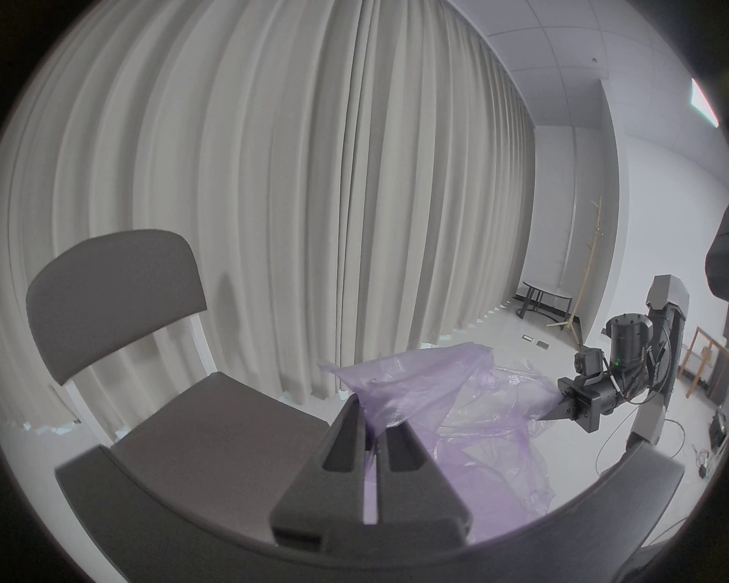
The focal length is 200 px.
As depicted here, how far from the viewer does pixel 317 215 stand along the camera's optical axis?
0.66 m

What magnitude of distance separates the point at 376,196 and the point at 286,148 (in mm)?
394

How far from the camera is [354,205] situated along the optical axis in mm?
682

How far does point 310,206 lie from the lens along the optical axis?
0.67 m

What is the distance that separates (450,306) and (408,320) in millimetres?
537

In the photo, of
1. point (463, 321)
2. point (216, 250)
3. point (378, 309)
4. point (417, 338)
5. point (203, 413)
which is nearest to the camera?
point (203, 413)

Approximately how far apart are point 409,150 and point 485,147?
91.2cm

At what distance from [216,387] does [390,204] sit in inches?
34.56

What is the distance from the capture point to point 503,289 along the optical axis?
221.8 centimetres

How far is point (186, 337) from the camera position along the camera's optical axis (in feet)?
1.66

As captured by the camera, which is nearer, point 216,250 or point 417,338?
point 216,250

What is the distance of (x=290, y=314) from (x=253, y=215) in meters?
0.37

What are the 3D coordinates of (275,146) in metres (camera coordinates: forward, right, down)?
(0.539, -0.308, -0.501)

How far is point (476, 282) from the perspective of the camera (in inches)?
60.40

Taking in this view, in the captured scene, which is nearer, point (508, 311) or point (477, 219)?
point (477, 219)

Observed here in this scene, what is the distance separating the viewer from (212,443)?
0.25 metres

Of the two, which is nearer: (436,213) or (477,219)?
(436,213)

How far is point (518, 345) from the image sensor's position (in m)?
1.48

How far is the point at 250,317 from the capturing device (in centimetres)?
61.1

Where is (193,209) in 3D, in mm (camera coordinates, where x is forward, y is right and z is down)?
(466, -542, -264)

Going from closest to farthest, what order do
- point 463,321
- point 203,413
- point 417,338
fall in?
point 203,413
point 417,338
point 463,321

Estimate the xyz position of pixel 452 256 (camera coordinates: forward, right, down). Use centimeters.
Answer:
(118.8, 56.1, -23.6)

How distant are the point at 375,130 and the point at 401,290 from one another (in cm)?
76.5
